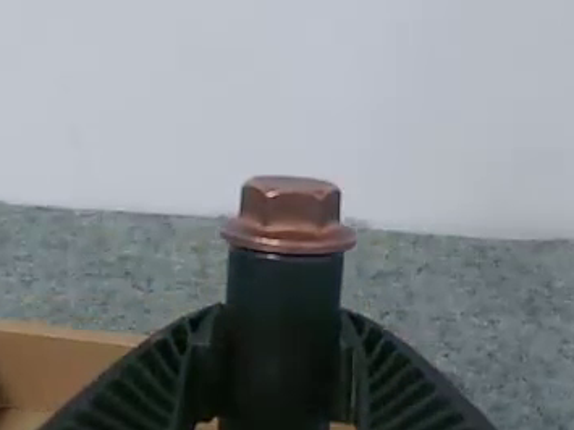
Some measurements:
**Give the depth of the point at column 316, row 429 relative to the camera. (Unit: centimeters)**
Maybe 11.7cm.

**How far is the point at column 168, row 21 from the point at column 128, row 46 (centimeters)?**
Straight line: 2.4cm.

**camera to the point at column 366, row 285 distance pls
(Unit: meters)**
The camera is 0.336m from the point at column 366, row 285.

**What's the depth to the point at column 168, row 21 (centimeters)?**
Close to 32.2cm.

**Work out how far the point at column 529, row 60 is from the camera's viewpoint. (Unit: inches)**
The point at column 529, row 60 sits about 12.2in away.

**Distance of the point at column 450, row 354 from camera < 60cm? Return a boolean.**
True

